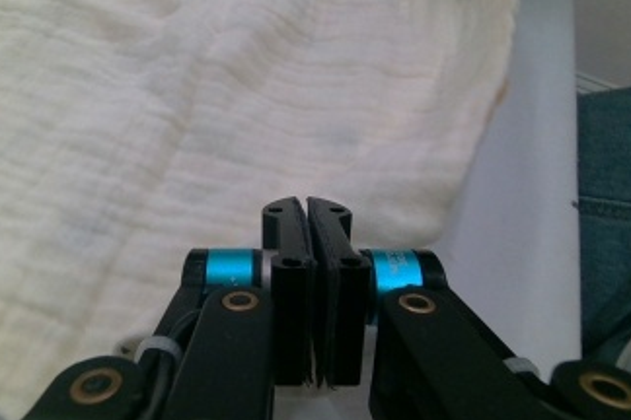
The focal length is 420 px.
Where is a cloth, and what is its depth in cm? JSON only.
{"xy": [626, 115], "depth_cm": 26.6}
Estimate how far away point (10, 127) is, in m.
0.155
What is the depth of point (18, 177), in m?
0.146
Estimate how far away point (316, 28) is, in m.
0.195
